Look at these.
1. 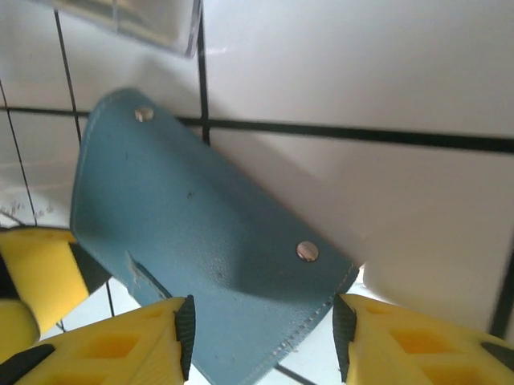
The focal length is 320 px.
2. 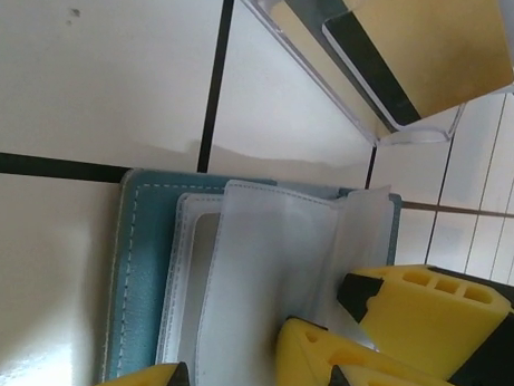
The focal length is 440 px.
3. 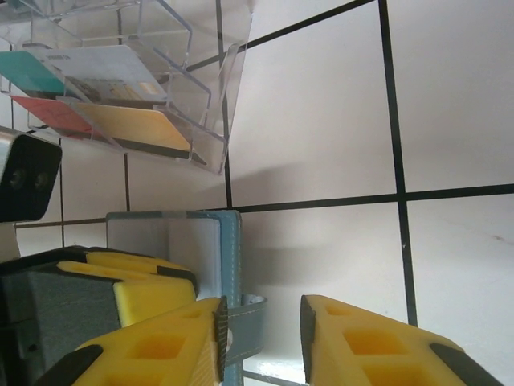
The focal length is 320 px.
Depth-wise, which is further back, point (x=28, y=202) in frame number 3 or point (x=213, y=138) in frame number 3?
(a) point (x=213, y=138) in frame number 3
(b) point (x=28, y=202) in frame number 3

(a)

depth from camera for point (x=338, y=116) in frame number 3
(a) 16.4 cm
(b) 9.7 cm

(a)

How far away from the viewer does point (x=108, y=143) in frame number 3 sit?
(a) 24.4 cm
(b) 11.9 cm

(a)

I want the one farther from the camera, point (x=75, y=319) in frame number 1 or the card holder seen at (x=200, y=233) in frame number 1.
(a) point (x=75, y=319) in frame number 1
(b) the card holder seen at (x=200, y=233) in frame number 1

(a)

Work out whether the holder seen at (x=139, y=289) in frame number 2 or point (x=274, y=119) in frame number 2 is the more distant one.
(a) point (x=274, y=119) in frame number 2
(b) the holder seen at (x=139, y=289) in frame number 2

(a)

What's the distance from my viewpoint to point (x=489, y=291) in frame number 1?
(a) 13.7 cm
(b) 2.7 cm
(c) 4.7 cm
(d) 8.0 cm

(d)

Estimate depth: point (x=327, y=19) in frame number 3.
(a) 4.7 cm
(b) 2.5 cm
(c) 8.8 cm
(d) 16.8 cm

(d)

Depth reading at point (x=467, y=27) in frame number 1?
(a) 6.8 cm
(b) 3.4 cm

(a)

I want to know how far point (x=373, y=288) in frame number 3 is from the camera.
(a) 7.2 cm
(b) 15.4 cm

(b)

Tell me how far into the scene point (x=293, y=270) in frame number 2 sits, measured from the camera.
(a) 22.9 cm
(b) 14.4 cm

(b)

